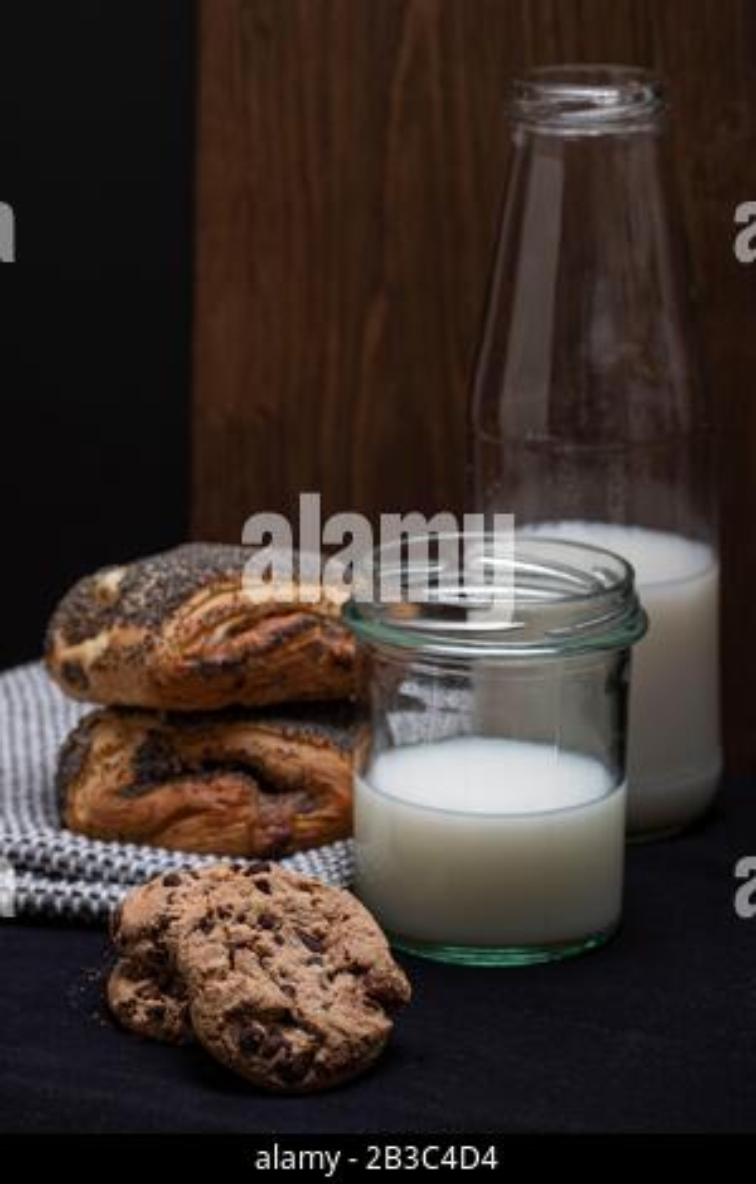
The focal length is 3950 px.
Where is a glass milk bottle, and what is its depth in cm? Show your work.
Position in the image: (608, 399)
Edges: (555, 74), (676, 830)
Apparent span = √((676 − 555)² + (830 − 74)²) = 766 px
Actual span ≈ 26.0 cm
Depth = focal length × actual span / apparent span = 3950 × 26.0 / 766 = 134.1 cm
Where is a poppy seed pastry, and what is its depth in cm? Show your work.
Position in the image: (200, 636)
Edges: (49, 631), (351, 641)
Apparent span = √((351 − 49)² + (641 − 631)²) = 302 px
Actual span ≈ 9.9 cm
Depth = focal length × actual span / apparent span = 3950 × 9.9 / 302 = 129.5 cm
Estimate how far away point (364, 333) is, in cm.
151.5
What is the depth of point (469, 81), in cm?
147.3
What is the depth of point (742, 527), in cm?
146.6
